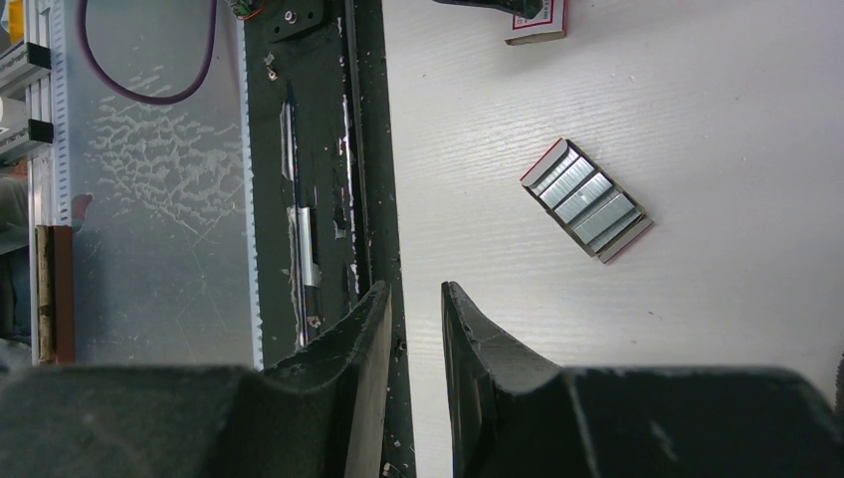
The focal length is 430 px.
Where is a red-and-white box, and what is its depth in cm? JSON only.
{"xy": [543, 29], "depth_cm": 28.4}
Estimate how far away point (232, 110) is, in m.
0.427
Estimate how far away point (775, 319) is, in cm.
23.1
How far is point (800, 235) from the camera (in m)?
0.227
